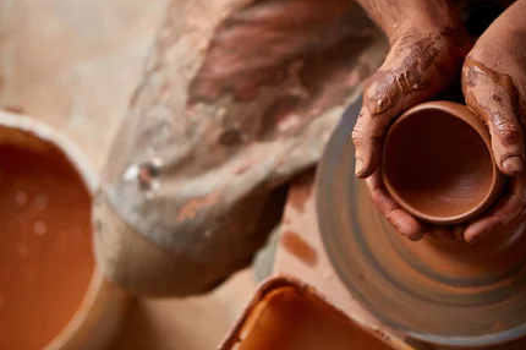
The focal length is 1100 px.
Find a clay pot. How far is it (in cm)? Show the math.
Position in the image: (440, 163)
Edge pixels: (409, 110), (472, 217)
Size in the image = √((472 - 409)² + (217 - 110)²) = 124 px
Real size ≈ 10.5 cm
Depth = focal length × real size / size in the image = 1100 × 10.5 / 124 = 93.1 cm
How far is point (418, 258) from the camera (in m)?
1.032
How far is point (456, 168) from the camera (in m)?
0.955
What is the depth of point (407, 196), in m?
0.924
